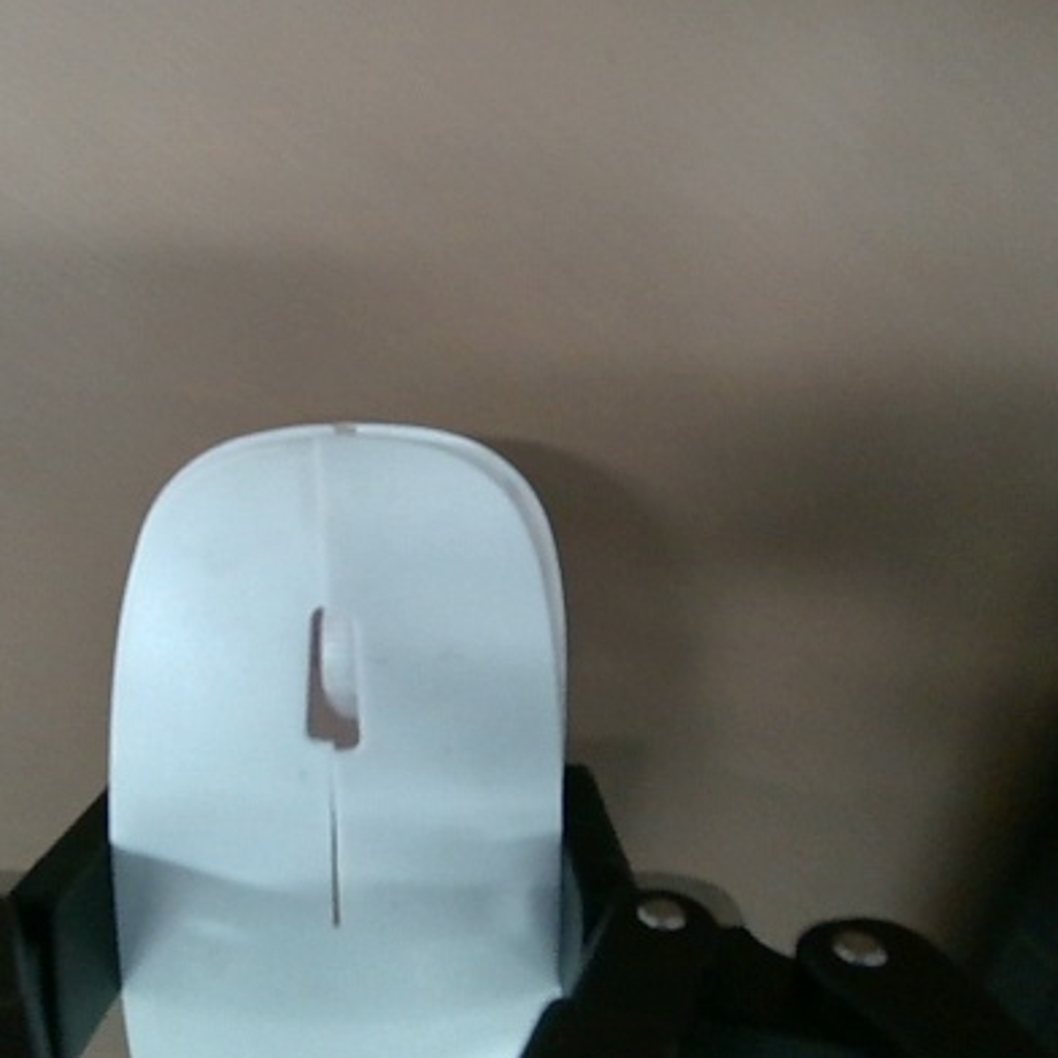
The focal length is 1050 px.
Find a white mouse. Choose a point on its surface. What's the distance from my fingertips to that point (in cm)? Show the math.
Where the fingertips would meet: pixel (353, 855), depth: about 16.4 cm
White mouse: pixel (341, 697), depth: about 12.4 cm
Ahead = object depth - fingertip depth = 12.4 - 16.4 = -4.0 cm
Right of the fingertips: about 0.1 cm
Down from the fingertips: about -3.4 cm
Distance = sqrt(ahead^2 + right^2 + down^2) = sqrt((-4.0)^2 + 0.1^2 + (-3.4)^2) = 5.3 cm
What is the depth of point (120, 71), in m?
0.14
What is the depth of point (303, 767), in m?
0.12
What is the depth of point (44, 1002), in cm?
9.3
